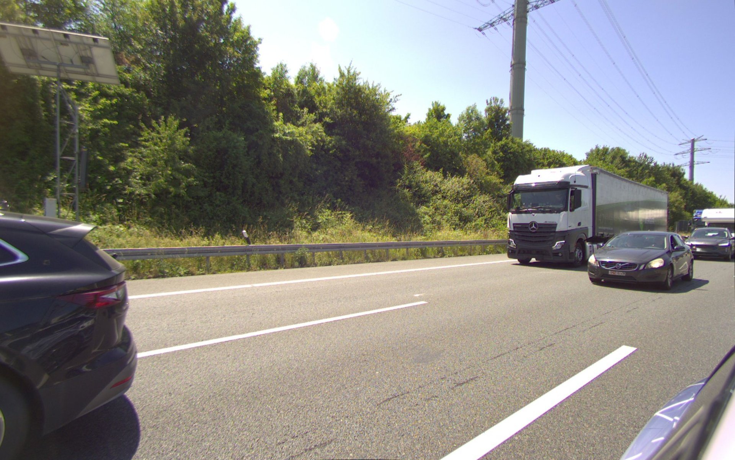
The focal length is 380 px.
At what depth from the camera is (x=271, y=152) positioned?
787 inches

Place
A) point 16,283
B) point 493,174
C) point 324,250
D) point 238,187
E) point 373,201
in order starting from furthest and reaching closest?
1. point 493,174
2. point 373,201
3. point 238,187
4. point 324,250
5. point 16,283

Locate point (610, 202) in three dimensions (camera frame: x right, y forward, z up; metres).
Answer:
(10.95, 16.76, 1.00)

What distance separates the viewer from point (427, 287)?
9.36m

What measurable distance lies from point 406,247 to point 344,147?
8.79 meters

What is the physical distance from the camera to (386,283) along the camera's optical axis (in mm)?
9909

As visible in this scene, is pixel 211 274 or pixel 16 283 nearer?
pixel 16 283

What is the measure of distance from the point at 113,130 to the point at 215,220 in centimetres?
549

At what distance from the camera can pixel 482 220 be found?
28.1 meters

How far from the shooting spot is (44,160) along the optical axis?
1388cm

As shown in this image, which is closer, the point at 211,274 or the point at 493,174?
the point at 211,274

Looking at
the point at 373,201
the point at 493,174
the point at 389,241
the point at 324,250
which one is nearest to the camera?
the point at 324,250

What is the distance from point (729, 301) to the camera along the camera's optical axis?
797 cm

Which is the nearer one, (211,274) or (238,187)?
(211,274)

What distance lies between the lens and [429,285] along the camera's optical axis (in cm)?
958

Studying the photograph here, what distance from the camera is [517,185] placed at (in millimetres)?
15888

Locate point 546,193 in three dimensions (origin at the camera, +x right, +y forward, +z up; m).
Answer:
(8.10, 16.73, 1.39)

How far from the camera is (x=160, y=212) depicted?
48.2ft

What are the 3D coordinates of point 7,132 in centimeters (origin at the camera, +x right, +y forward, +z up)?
(-1236, 1322, 313)

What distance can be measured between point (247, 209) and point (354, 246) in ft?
18.3

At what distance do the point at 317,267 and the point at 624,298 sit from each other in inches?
347

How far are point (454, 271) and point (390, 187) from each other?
620 inches

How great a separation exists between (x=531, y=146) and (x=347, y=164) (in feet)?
110
